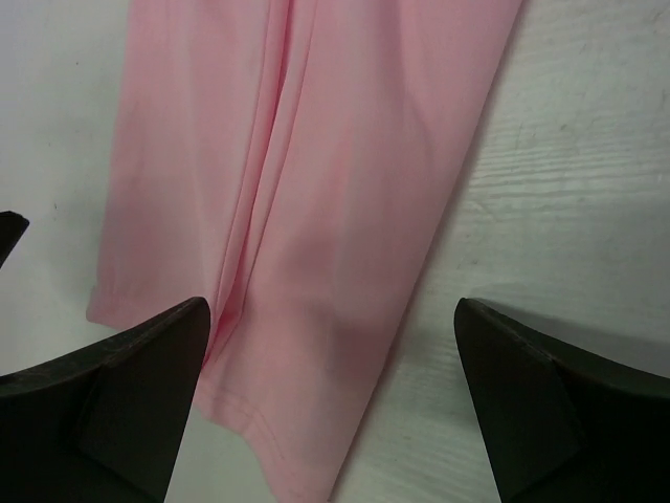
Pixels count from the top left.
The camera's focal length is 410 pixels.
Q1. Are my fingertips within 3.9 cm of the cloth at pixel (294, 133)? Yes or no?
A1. no

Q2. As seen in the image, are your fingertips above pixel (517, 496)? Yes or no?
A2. yes

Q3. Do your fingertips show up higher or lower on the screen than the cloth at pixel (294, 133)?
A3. lower

